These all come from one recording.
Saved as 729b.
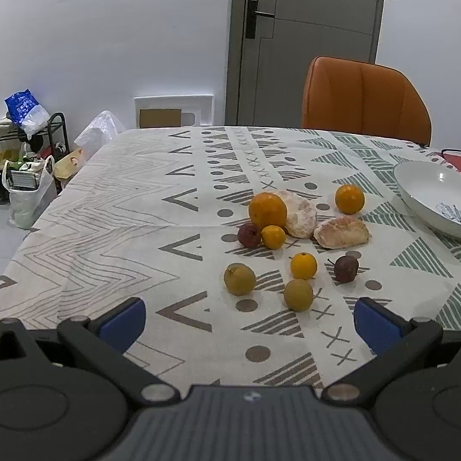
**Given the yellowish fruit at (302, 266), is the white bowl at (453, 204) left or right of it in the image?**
right

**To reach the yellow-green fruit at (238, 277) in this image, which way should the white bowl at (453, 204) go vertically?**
down

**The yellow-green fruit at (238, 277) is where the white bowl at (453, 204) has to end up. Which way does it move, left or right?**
left

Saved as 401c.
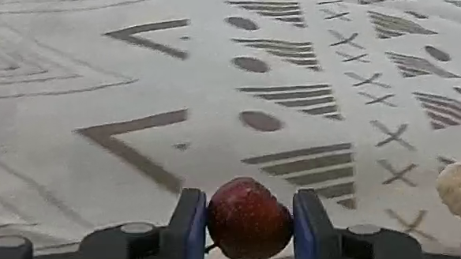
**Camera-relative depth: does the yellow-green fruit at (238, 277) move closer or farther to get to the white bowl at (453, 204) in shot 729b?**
farther

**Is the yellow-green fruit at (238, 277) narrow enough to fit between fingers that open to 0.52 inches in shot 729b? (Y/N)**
N

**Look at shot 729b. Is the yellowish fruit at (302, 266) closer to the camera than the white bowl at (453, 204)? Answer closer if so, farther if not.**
closer

